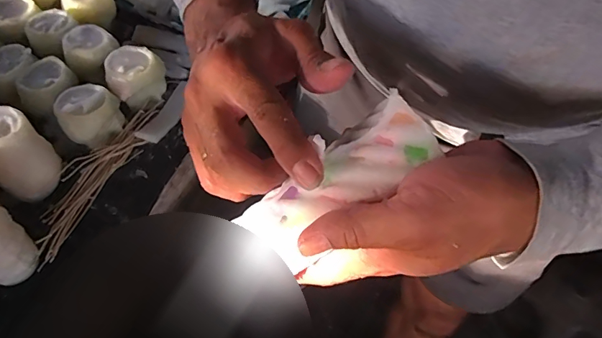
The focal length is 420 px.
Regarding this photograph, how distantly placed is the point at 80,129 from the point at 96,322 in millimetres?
239

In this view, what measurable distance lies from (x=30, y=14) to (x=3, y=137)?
273 millimetres

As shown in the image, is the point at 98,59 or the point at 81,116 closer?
the point at 81,116

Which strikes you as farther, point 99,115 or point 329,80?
point 99,115

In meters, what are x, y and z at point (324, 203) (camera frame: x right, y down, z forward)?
(0.012, 0.020, 0.239)

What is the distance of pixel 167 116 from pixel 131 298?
0.25 metres

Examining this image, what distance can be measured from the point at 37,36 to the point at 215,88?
474 millimetres

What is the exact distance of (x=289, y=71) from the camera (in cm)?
27.6

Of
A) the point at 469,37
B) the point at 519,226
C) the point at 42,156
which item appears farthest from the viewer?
the point at 42,156

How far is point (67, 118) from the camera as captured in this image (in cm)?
48.7

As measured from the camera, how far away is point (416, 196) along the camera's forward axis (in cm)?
20.5

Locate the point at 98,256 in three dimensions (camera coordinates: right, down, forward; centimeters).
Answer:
(-24.7, 10.6, 48.0)

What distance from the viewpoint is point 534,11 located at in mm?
233

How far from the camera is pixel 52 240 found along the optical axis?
0.45 m

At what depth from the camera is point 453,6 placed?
25.8 cm

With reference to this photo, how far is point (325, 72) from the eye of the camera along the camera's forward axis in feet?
0.77

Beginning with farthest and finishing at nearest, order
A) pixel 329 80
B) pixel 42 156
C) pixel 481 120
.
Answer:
pixel 42 156 → pixel 481 120 → pixel 329 80

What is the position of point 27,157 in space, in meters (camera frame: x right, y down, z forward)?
(-0.305, -0.014, 0.438)

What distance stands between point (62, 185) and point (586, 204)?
1.672ft

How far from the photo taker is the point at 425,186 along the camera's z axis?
20.7 cm

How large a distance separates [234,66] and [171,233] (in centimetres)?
37.9

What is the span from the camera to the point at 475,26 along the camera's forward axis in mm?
260

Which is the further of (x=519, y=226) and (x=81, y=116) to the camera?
(x=81, y=116)
